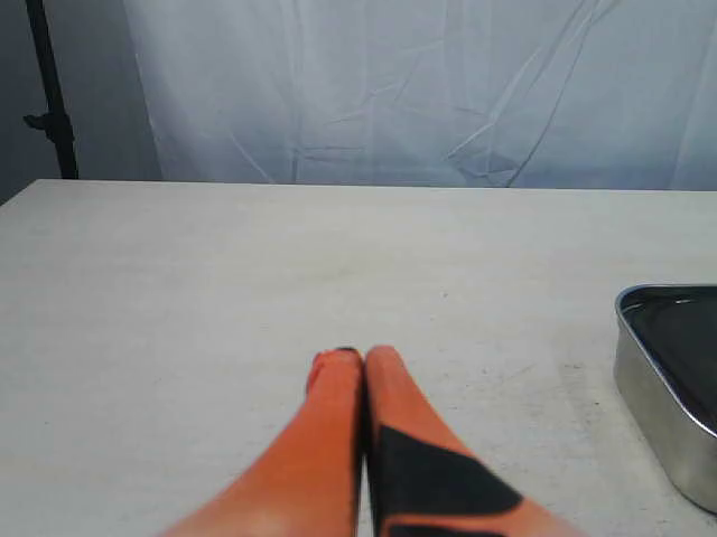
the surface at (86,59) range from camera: 717 mm
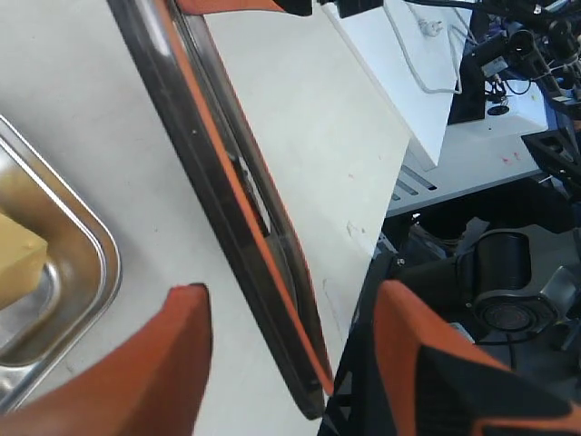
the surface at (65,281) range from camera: 298 mm
